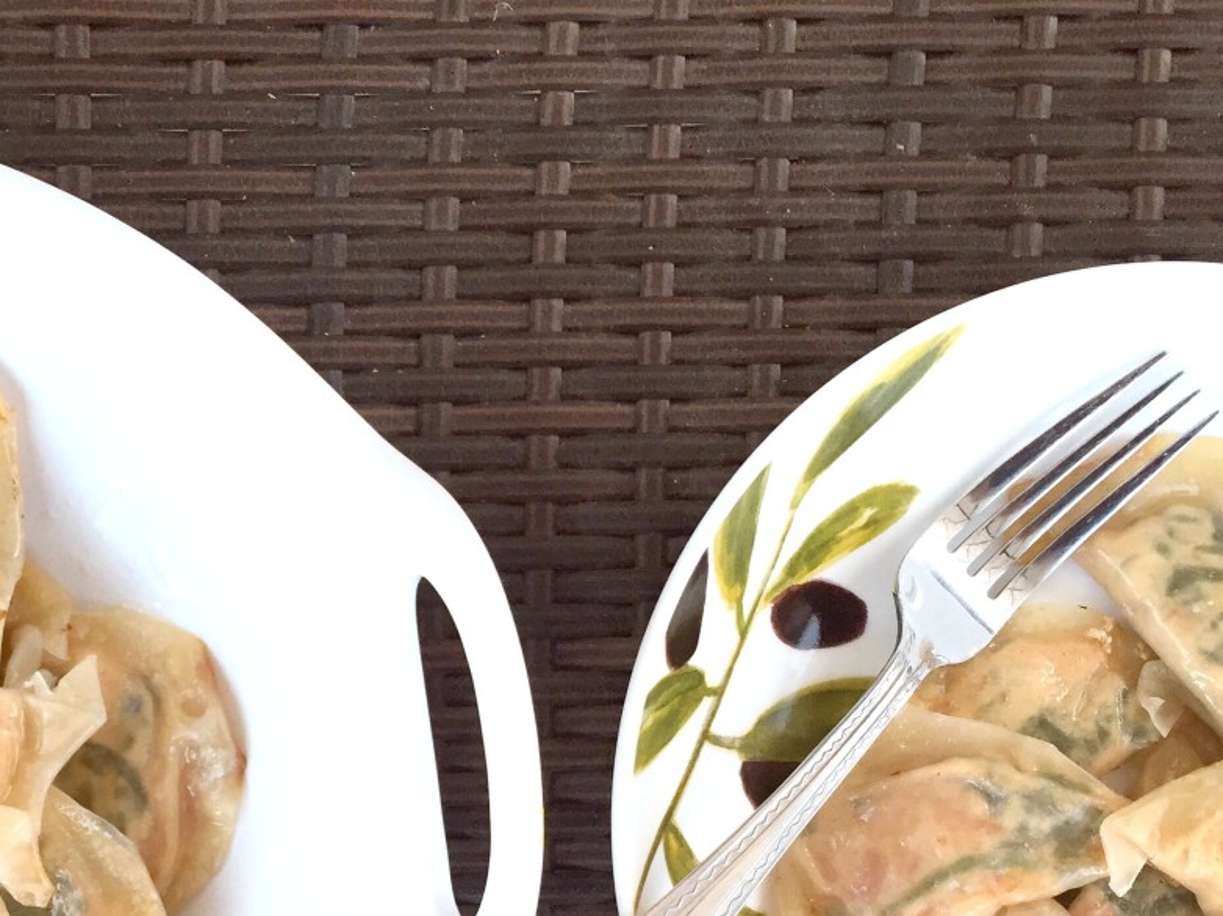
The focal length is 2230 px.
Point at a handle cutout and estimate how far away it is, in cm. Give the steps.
Position in the image: (454, 747)
Endpoints: (426, 577), (474, 913)
Span in the image = sqrt((474 - 426)**2 + (913 - 577)**2) = 339 px
True span ~ 6.6 cm
Distance from the camera = focal length * true span / span in the image = 2230 * 6.6 / 339 = 43.4 cm
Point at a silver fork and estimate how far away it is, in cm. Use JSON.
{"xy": [931, 635], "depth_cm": 40.8}
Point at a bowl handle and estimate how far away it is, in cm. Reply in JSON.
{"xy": [502, 755], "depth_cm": 36.2}
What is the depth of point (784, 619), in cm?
41.3
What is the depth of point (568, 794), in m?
0.435
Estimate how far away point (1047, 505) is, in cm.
40.6
